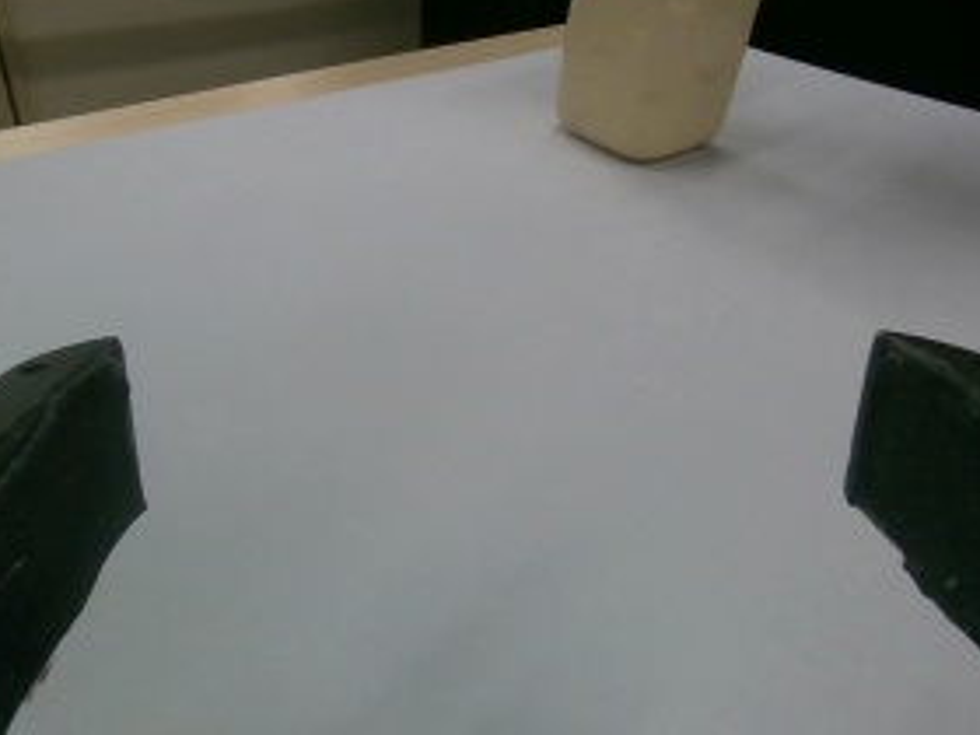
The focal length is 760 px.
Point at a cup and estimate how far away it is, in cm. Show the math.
Location: (659, 15)
Edges: (565, 29), (740, 63)
Apparent span = √((740 - 565)² + (63 - 29)²) = 178 px
True span ≈ 9.8 cm
Depth = focal length · true span / apparent span = 760 · 9.8 / 178 = 41.8 cm
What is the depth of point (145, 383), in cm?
25.7
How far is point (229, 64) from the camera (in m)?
1.627
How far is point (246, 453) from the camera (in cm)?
23.4
